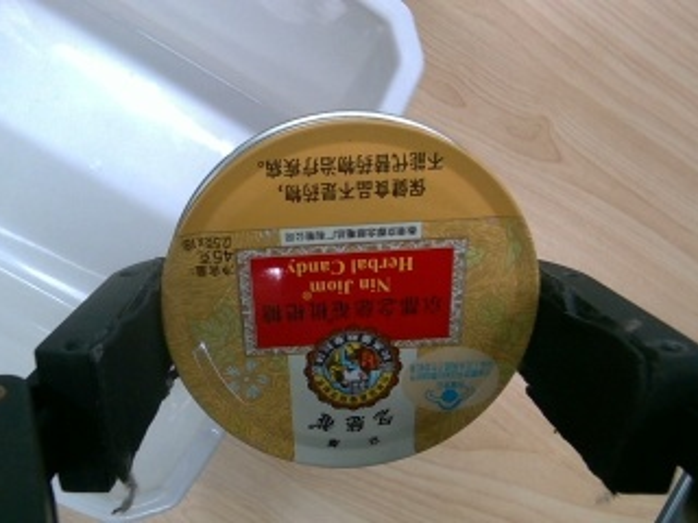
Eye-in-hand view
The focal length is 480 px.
The spot at pixel x=557, y=232 and the spot at pixel x=75, y=336 differ in depth, and the closer of them is the spot at pixel x=75, y=336.
Between the spot at pixel x=190, y=138 and the spot at pixel x=306, y=365, the one that lies farther from the camera is the spot at pixel x=190, y=138.
The photo places the spot at pixel x=419, y=27 at a depth of 276 millimeters.
Measured in 3D, the distance from the spot at pixel x=570, y=147 to the spot at pixel x=306, y=365 is 270 millimeters.
The estimated distance from the spot at pixel x=75, y=336 to the spot at pixel x=7, y=96 is 245 millimeters.
